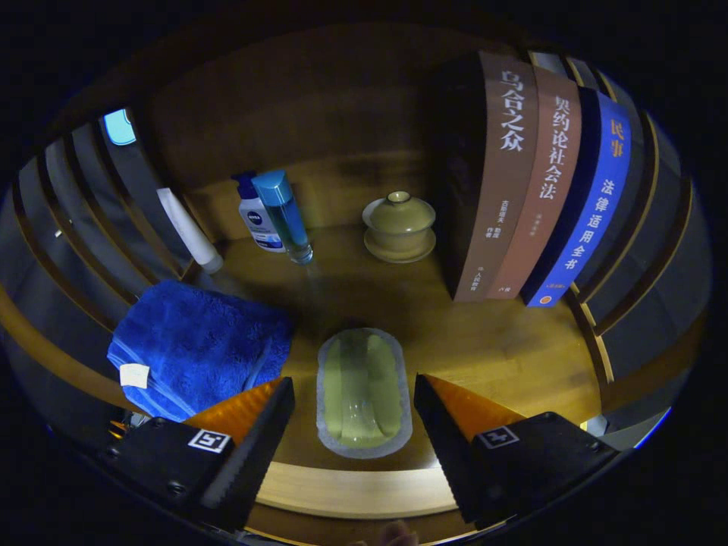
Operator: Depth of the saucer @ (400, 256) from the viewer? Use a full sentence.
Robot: The distance from the camera to the saucer @ (400, 256) is 28.3 centimetres.
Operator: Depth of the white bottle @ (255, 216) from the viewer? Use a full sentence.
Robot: The distance from the camera to the white bottle @ (255, 216) is 28.5 centimetres.
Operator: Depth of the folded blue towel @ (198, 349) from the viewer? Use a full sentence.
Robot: The distance from the camera to the folded blue towel @ (198, 349) is 17.0 centimetres.
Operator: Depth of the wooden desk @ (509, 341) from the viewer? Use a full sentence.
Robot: The distance from the camera to the wooden desk @ (509, 341) is 20.6 centimetres.
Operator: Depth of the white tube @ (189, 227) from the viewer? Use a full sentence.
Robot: The distance from the camera to the white tube @ (189, 227) is 26.3 centimetres.
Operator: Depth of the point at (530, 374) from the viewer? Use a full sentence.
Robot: The distance from the camera to the point at (530, 374) is 17.6 centimetres.
